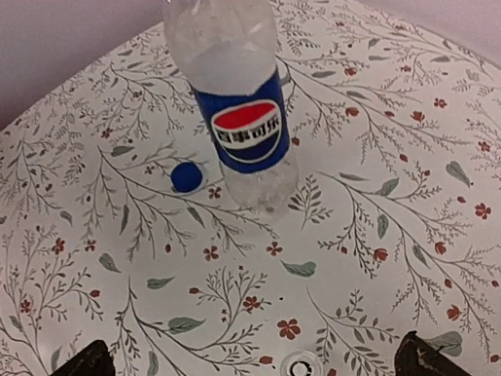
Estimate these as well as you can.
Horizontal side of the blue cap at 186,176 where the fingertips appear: right
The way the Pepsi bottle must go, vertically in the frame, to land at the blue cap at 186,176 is down.
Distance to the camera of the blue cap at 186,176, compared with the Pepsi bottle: farther.
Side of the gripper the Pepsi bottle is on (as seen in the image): left
